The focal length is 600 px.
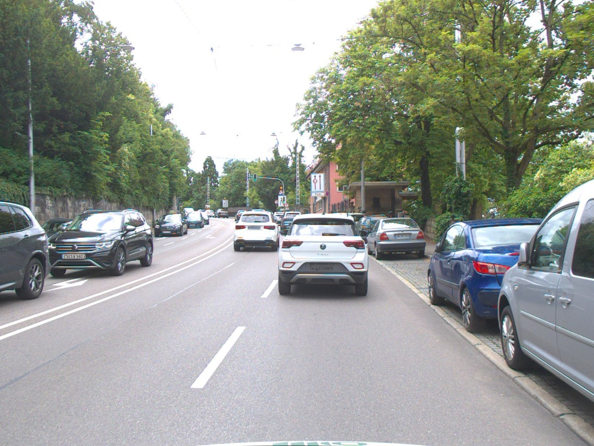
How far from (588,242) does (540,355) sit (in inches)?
91.4

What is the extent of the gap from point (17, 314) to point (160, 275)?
6.18 meters

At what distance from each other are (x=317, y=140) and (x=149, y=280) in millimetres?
19187

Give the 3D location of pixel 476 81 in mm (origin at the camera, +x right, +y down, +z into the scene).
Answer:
(6117, -4595, 20458)

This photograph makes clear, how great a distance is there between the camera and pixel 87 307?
1004cm

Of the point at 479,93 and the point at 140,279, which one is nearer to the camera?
the point at 140,279

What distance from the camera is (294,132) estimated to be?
32.4 m

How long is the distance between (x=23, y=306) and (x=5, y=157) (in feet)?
49.0

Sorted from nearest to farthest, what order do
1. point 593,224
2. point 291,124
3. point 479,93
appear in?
point 593,224 → point 479,93 → point 291,124

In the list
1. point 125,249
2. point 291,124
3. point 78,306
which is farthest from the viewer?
point 291,124

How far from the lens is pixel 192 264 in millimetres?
18725

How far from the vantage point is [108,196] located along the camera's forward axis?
120 feet

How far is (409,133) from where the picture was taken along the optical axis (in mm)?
32117

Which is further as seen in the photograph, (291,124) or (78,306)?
(291,124)

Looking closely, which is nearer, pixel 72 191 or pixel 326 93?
pixel 72 191

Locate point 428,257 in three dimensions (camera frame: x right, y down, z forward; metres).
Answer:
(4.54, 1.12, 20.76)

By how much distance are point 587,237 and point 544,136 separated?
18.8 m

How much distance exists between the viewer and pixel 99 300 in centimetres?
1087

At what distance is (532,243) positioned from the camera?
5.43 m

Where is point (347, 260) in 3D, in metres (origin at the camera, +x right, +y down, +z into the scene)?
(0.91, 0.65, 10.79)

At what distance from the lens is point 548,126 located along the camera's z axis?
19.3 m

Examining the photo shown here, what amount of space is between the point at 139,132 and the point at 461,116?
3208 centimetres

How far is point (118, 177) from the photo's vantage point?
3752 centimetres
